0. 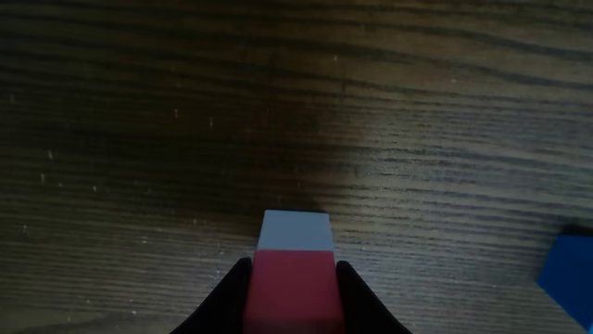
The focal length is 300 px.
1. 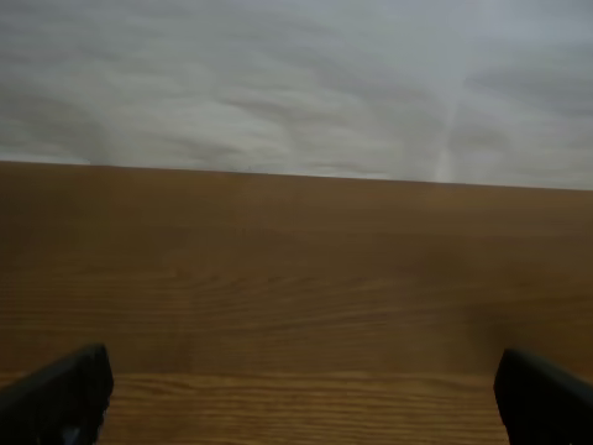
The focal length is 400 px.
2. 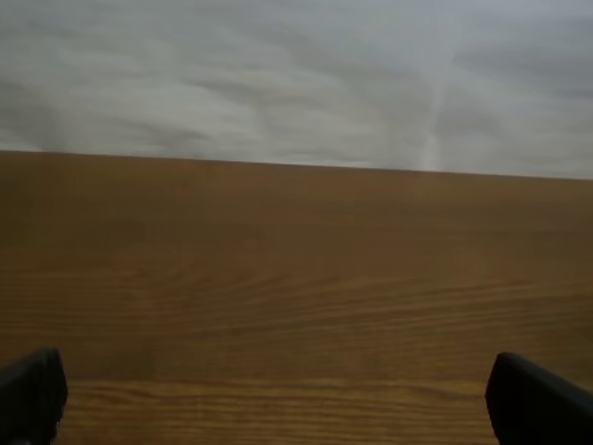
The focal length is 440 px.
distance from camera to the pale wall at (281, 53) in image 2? 573 millimeters
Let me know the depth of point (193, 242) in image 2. 454 millimeters
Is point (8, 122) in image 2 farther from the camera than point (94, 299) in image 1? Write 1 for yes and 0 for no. 1
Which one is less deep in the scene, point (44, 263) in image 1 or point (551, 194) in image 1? point (44, 263) in image 1
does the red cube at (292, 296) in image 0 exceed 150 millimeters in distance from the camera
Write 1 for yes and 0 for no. 0
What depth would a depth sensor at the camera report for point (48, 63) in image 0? 105 millimeters
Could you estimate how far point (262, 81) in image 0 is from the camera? 106 millimeters
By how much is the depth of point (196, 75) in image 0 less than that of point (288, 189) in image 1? 500 millimeters
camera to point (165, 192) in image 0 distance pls 121 millimeters
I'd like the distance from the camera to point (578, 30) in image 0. 98 millimeters
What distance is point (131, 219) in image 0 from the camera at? 125 millimeters
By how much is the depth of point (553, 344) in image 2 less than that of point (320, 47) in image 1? 184 millimeters
